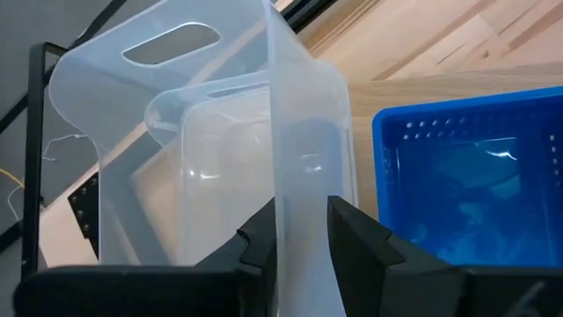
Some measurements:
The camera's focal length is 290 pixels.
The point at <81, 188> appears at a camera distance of 13.7 inches.
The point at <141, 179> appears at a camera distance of 13.7 inches.
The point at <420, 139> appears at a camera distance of 8.0 inches.
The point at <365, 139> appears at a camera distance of 9.0 inches.
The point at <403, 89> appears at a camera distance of 10.0 inches.
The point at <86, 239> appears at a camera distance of 14.4 inches.
